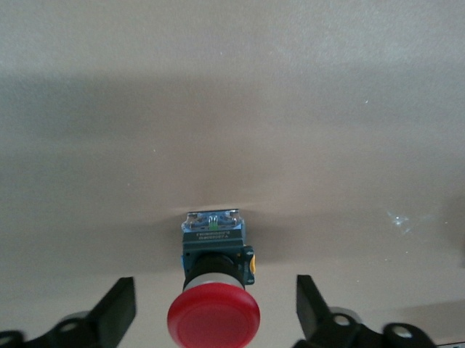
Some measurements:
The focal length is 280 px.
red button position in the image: (213, 317)
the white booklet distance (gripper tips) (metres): white booklet not found
